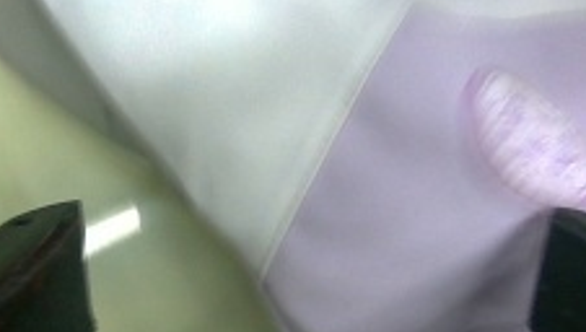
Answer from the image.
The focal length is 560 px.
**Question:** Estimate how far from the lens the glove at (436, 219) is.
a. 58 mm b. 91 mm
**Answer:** b.

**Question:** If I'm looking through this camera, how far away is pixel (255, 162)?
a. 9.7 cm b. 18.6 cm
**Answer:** a.

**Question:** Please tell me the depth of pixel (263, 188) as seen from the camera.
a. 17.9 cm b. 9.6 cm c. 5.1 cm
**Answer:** b.

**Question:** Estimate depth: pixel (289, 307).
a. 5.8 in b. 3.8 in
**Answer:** b.

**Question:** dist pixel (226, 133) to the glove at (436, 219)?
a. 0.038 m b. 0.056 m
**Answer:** a.

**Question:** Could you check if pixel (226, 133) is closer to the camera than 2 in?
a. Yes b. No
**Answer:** b.

